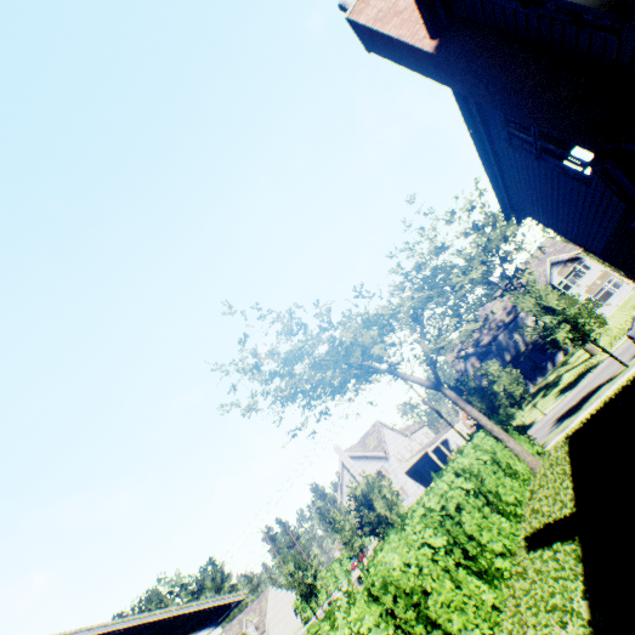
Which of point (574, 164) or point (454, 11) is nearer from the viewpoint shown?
point (454, 11)

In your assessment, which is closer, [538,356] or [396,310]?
[396,310]

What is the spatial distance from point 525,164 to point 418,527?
361 inches

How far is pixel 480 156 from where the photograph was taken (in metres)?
9.86

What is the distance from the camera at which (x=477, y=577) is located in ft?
31.0

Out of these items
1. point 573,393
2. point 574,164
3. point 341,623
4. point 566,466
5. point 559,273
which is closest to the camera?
point 341,623

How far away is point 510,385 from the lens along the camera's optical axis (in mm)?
34963

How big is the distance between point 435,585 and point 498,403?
67.8 feet

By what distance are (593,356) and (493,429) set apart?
26.0 meters

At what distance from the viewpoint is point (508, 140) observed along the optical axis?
29.6 feet

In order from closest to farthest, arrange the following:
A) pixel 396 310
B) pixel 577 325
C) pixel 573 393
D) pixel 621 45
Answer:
pixel 621 45 < pixel 396 310 < pixel 577 325 < pixel 573 393

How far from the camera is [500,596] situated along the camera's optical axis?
8896mm

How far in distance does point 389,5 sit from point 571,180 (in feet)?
18.3

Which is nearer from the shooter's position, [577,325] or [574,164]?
[574,164]

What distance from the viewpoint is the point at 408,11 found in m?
6.13

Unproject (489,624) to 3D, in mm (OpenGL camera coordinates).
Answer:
(3241, -5788, -7912)

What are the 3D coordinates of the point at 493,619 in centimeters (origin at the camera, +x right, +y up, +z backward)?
(338, -582, -808)

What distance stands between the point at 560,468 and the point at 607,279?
40772mm

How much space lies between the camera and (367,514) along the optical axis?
30.1m

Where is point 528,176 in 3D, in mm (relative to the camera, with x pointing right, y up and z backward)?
(5601, 3794, -10465)

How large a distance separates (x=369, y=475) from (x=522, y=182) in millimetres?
36541

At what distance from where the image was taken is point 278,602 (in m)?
71.8

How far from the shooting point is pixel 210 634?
46.0ft
